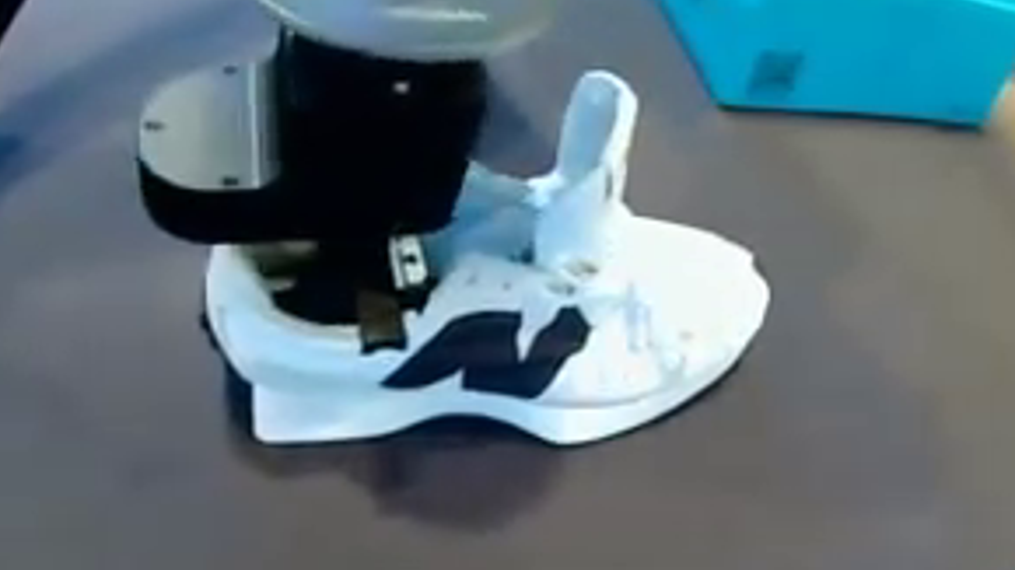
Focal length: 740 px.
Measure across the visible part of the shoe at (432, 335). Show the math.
Actual span: about 24.3 cm
Edges: (253, 419), (672, 224)
Span in pixels = sqrt((672 - 253)^2 + (419 - 224)^2) = 462 px
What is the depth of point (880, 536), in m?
0.355
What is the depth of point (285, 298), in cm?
32.3
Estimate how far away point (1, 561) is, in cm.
32.0
